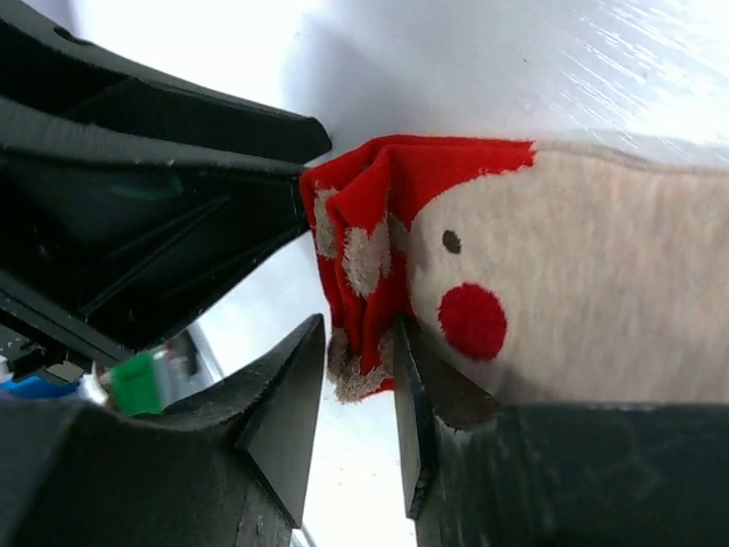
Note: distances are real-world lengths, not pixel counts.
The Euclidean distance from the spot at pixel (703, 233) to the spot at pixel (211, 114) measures 13.4 centimetres.
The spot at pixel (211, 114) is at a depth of 14.1 centimetres.
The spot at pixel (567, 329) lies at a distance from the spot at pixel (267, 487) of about 7.3 centimetres.
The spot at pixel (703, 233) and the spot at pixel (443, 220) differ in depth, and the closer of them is the spot at pixel (703, 233).
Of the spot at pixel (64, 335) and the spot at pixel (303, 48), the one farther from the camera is the spot at pixel (303, 48).
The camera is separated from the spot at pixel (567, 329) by 10.3 centimetres.
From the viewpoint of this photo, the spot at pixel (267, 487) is 7.4 centimetres away.
